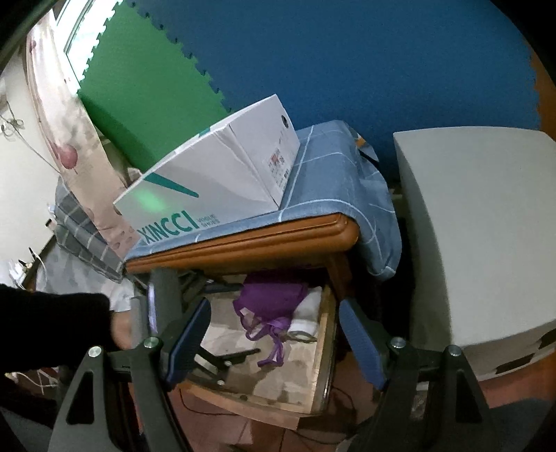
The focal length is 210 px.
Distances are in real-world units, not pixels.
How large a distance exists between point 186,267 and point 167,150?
0.639m

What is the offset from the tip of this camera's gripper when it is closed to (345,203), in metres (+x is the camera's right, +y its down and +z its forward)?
(0.072, -0.073, 0.077)

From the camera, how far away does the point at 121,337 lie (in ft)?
0.694

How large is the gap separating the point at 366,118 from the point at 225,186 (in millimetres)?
435

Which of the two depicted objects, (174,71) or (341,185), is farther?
(174,71)

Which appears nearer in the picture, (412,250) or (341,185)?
(341,185)

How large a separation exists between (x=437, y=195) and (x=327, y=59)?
1.358 feet

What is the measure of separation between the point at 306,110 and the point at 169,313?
54.2 cm

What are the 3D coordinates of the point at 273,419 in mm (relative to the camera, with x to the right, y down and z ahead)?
(0, 185, 162)

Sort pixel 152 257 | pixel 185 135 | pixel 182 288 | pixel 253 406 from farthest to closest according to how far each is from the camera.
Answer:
1. pixel 185 135
2. pixel 152 257
3. pixel 182 288
4. pixel 253 406

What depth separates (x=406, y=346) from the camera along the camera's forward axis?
0.227ft

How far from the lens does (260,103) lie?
26.2 centimetres

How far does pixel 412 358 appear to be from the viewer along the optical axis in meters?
0.061

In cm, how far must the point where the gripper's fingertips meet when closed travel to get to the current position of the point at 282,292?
24.4

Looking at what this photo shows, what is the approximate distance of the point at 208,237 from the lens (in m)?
0.270

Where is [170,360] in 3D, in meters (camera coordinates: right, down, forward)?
(-0.040, 0.047, 0.067)

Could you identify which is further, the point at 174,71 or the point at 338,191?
the point at 174,71

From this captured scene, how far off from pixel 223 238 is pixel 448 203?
26.8 centimetres

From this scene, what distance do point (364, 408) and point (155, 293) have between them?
0.545 meters

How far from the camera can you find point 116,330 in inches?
8.53

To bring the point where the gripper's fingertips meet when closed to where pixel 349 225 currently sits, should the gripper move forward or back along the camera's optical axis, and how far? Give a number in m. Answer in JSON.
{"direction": "forward", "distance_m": 0.066}

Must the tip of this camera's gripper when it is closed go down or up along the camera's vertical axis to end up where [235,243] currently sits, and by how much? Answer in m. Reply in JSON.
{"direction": "up", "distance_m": 0.032}

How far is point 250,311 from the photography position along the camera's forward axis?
39.1 centimetres

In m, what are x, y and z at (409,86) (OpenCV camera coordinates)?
(0.322, -0.362, 0.330)

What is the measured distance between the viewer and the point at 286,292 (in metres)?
0.365

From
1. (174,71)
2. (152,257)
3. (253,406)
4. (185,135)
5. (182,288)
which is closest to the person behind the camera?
(253,406)

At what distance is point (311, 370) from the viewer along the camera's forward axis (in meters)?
0.299
